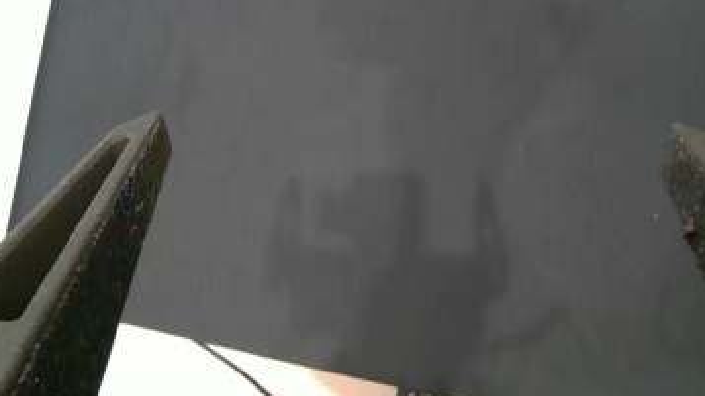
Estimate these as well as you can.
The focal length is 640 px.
Find the distance between pixel (371, 228) and the camera. Answer in millimetres.
roughly 366 mm
Please compare pixel (59, 347) and pixel (561, 291) and say which is nearer to the camera.
pixel (59, 347)
Depth reading at pixel (243, 351) (millimetres)?
roughly 376 mm
How much distance separates the camera from pixel (674, 26) (millimetres)?
roughly 345 mm
